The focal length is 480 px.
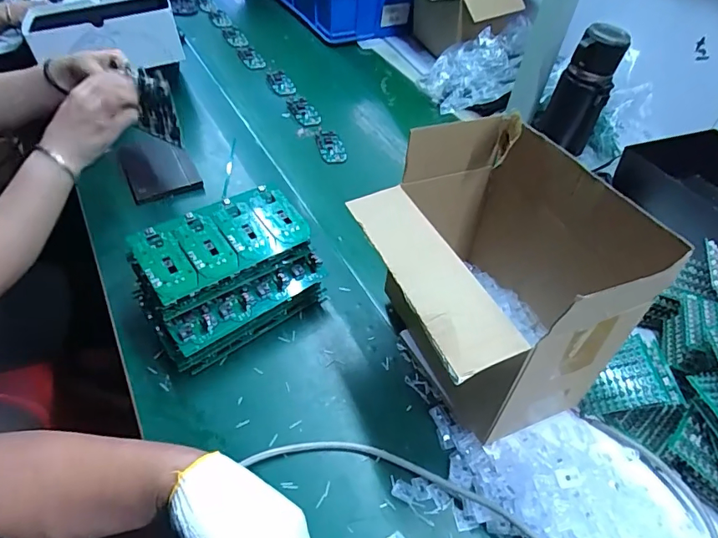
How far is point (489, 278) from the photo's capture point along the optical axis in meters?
0.59

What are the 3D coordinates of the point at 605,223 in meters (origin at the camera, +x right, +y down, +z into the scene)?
(0.233, -0.043, 0.450)

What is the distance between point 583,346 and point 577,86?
522mm

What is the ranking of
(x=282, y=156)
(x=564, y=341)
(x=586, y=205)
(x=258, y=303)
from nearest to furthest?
(x=564, y=341), (x=586, y=205), (x=258, y=303), (x=282, y=156)

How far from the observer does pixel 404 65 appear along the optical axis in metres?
1.22

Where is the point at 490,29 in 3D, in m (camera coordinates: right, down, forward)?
(0.270, -0.492, 0.979)

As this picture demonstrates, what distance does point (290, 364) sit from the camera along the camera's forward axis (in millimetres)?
545

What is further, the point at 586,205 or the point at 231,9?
the point at 231,9

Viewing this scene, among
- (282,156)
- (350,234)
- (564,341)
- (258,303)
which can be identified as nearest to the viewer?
(564,341)

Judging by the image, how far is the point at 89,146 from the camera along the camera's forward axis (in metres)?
0.57

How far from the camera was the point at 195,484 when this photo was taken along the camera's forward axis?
14.28 inches

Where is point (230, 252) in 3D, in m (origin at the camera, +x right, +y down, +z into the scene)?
(-0.141, -0.018, 0.521)

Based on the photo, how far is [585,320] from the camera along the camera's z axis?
362 millimetres

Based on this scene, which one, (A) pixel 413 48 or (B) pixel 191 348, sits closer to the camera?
(B) pixel 191 348

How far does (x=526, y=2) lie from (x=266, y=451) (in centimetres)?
104.7

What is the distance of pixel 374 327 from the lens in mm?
579

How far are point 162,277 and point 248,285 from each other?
90 millimetres

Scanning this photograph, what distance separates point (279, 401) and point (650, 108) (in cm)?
86.6

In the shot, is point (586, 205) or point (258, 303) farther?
point (258, 303)

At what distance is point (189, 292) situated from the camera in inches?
19.73

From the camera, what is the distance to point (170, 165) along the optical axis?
0.72m

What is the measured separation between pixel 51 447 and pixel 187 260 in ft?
0.69

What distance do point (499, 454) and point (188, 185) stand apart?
0.55 meters
